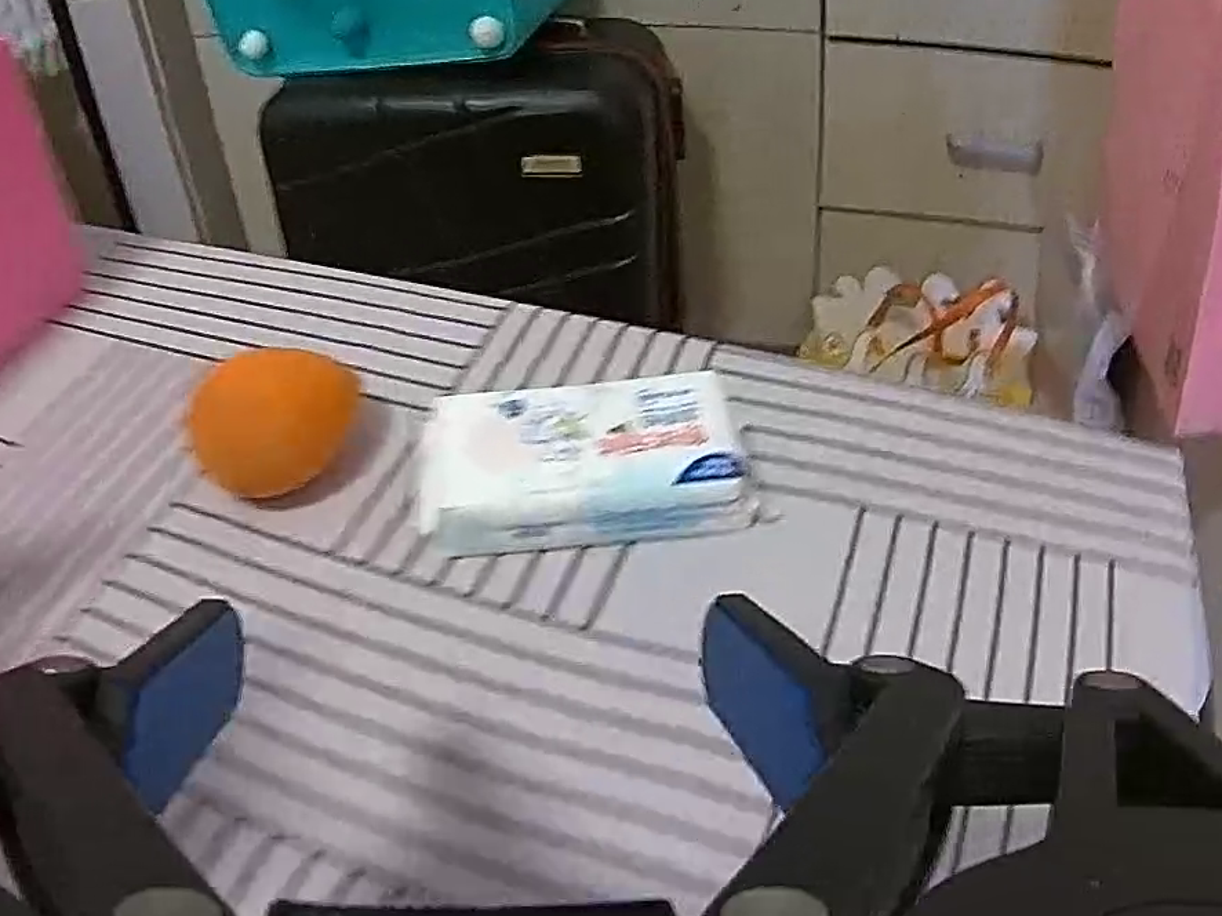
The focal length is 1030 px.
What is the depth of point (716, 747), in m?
0.208
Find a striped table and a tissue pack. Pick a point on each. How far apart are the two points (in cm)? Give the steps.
Striped table: at (959, 575), depth ~ 23.4 cm
Tissue pack: at (585, 462), depth ~ 25.3 cm
Difference across the image ~ 9.8 cm
Depth difference = 25.3 - 23.4 = 1.9 cm
Distance = sqrt(difference across the image**2 + depth difference**2) = sqrt(9.8**2 + 1.9**2) = 10.0 cm
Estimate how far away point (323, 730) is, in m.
0.223
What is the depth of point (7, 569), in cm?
27.3
